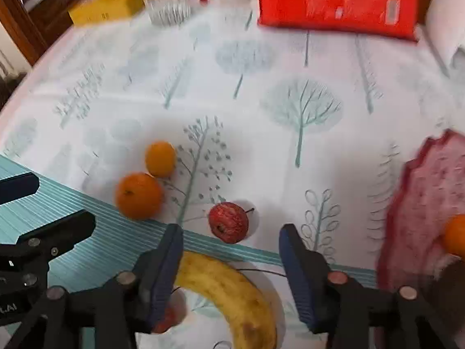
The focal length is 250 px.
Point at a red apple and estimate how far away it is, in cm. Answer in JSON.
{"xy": [229, 222], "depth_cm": 19.6}
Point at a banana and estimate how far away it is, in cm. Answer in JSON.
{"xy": [235, 304], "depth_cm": 16.5}
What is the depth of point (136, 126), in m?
0.285
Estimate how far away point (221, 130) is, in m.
0.272
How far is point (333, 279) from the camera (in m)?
0.074
